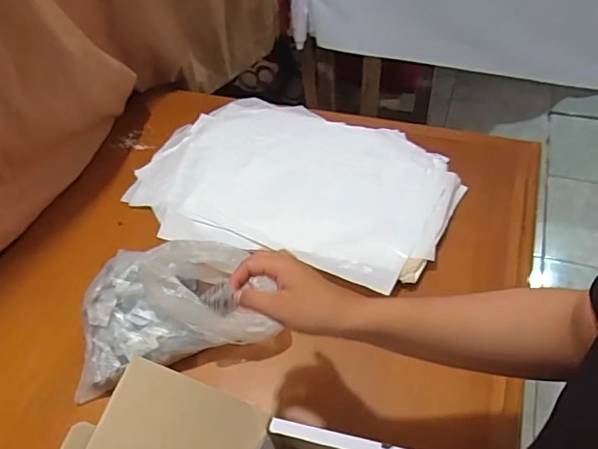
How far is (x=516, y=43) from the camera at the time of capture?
1.297 metres

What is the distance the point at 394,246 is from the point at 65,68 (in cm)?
53.8

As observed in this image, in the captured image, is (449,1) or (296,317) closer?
(296,317)

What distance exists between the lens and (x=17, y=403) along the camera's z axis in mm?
617

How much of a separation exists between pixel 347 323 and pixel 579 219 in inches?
65.38

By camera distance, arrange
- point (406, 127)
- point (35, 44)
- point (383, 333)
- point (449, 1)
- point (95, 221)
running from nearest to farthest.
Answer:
point (383, 333) → point (35, 44) → point (95, 221) → point (406, 127) → point (449, 1)

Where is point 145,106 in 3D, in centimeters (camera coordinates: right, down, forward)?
(-30.7, -23.3, 98.4)

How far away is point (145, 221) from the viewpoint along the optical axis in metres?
0.790

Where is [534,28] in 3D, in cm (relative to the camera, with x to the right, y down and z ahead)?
(58.1, -48.3, 127.2)

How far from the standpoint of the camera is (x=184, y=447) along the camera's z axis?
1.400 ft

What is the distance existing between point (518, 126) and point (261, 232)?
68.87 inches

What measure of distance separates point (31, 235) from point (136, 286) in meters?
0.298

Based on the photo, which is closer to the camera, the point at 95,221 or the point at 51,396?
the point at 51,396

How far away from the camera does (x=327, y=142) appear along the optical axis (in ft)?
2.875

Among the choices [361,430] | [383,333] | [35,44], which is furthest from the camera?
[35,44]

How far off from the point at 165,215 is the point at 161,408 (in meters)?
0.390

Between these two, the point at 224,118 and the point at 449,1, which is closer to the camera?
the point at 224,118

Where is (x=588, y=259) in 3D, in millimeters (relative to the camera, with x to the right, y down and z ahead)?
(933, 116, 1635)

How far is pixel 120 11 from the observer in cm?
87.3

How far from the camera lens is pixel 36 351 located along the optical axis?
66.1cm

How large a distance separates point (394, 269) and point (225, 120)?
44.1 centimetres

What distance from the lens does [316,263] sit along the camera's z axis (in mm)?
698

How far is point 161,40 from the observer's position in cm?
98.1
